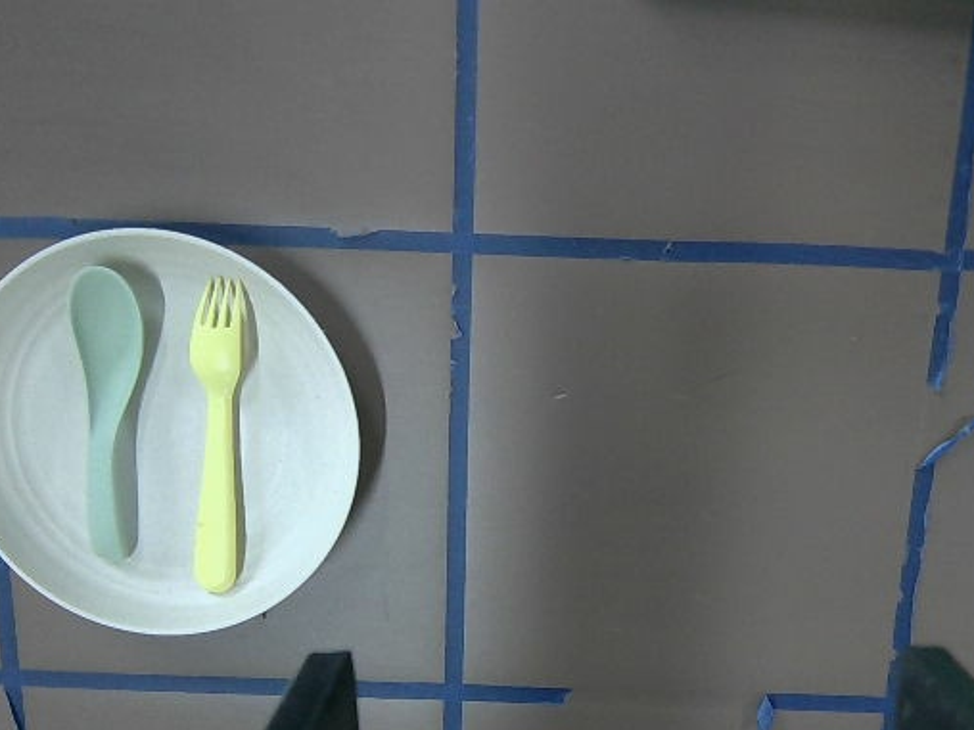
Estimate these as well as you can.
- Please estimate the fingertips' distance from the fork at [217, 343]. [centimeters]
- 32.9 cm
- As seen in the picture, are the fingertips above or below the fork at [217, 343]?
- Below
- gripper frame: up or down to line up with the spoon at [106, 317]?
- Up
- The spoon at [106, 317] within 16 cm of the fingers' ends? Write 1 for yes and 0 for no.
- 0
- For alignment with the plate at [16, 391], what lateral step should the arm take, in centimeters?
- Left 28.5 cm
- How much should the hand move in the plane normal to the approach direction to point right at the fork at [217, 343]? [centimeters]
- Left 17.9 cm, up 3.6 cm
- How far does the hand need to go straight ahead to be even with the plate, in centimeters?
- 28.4 cm
